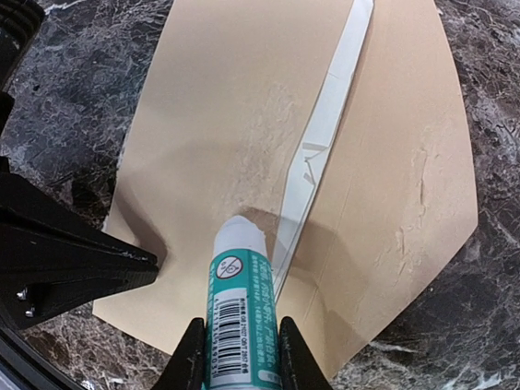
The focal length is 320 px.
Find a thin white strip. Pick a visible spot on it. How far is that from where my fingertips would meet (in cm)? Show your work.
Where the fingertips would meet: at (241, 330), depth ≈ 9.4 cm
Thin white strip: at (309, 162), depth ≈ 13.3 cm
Forward = object depth - fingertip depth = 13.3 - 9.4 = 3.9 cm
Right of the fingertips ≈ 2.9 cm
Down from the fingertips ≈ -5.5 cm
Distance = √(forward² + right² + down²) = √(3.9² + 2.9² + (-5.5)²) = 7.3 cm
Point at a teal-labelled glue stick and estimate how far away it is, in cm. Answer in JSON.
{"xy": [242, 344], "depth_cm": 7.5}
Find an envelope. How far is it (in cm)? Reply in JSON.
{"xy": [301, 109], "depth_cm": 13.5}
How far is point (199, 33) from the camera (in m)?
0.147
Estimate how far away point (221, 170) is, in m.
0.140
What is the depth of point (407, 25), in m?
0.129
